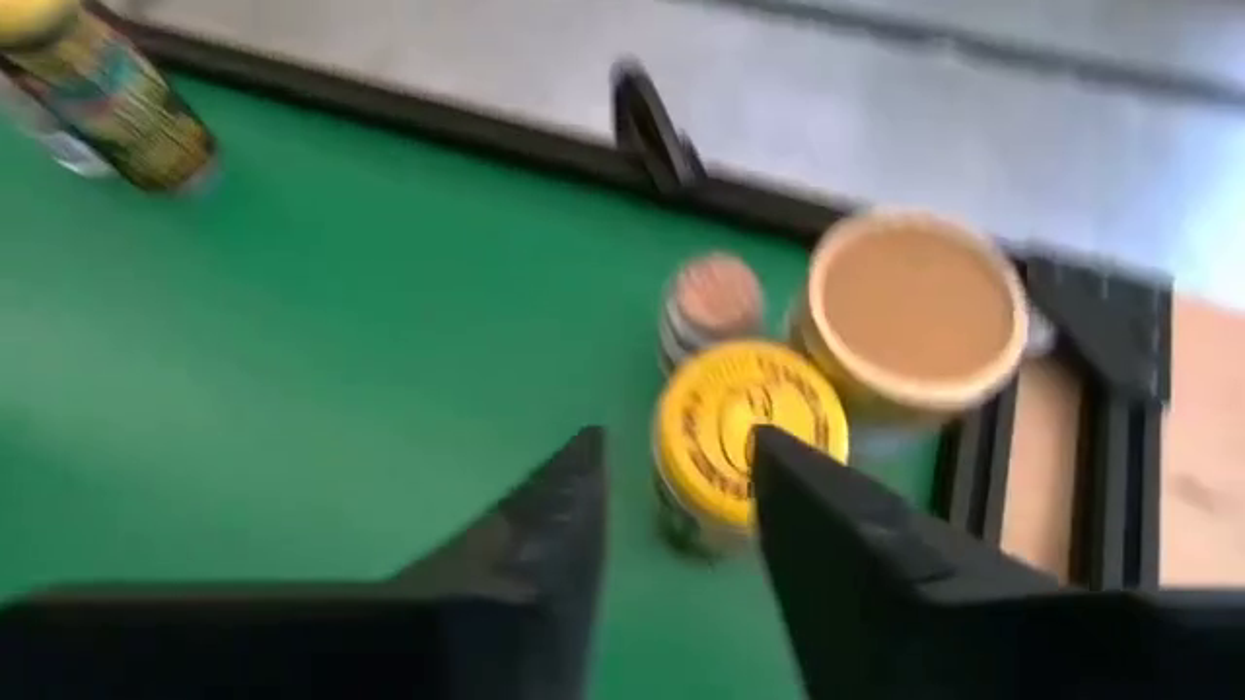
Prompt: Please say whether the flat tan lid is too wide for gripper fingers that open to 1.4 inches.
Response: Yes.

Prompt: left or right: which way does the flat tan lid go to reach the smaller brownish-topped jar?
Response: Left.

